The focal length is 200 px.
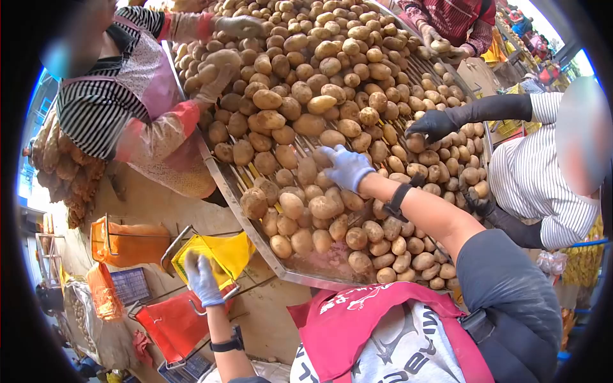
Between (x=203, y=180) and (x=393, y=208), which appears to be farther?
(x=203, y=180)

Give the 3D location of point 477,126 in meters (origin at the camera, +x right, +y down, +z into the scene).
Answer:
(0.659, -0.268, 0.579)

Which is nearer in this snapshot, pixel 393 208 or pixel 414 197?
pixel 414 197

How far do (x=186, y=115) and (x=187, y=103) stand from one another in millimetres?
36

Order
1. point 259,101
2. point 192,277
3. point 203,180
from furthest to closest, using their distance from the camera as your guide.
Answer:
point 203,180, point 259,101, point 192,277

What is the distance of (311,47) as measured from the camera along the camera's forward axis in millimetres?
511

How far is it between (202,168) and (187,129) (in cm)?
31.4

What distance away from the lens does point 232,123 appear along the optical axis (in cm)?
49.1

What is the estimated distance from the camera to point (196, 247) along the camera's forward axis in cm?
57.2

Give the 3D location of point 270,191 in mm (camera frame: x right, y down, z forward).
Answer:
(-119, 1, 483)

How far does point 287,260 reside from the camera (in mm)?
497

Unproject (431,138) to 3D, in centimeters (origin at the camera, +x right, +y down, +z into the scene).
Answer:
(31.6, -14.8, 46.6)

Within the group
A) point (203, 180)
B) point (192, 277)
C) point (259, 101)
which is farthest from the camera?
point (203, 180)

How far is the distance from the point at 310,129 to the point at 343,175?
0.171 metres

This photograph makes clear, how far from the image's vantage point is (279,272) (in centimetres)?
44.9

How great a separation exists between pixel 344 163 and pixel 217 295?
38.7 centimetres

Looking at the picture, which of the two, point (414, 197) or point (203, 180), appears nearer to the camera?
point (414, 197)

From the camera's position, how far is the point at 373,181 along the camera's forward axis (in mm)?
383

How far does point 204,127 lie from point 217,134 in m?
0.066

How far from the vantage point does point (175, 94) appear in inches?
16.73

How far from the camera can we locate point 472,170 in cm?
44.9

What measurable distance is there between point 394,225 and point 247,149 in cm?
43.6

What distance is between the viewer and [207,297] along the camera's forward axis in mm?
309
